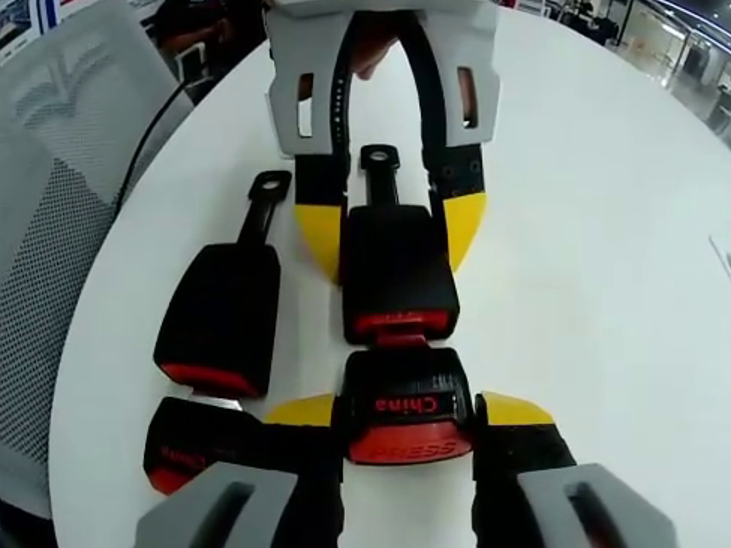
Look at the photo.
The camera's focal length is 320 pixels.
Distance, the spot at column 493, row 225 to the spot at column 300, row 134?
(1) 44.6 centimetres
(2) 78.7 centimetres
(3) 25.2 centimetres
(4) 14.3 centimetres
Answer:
(4) 14.3 centimetres
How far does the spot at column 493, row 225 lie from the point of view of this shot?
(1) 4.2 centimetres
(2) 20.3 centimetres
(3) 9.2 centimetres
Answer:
(2) 20.3 centimetres
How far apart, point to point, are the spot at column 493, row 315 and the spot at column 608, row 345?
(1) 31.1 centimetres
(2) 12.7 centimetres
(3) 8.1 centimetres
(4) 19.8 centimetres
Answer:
(3) 8.1 centimetres
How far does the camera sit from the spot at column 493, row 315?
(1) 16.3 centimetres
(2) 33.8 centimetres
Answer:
(1) 16.3 centimetres
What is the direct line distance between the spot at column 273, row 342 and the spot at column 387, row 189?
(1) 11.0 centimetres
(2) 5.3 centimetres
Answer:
(1) 11.0 centimetres
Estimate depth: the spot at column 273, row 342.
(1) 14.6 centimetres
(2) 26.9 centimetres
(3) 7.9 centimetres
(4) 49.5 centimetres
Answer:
(1) 14.6 centimetres
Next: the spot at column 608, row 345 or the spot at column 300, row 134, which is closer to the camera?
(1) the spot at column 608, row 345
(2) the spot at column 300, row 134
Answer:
(2) the spot at column 300, row 134
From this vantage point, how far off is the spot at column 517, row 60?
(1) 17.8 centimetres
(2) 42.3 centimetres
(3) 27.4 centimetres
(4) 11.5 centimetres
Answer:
(2) 42.3 centimetres
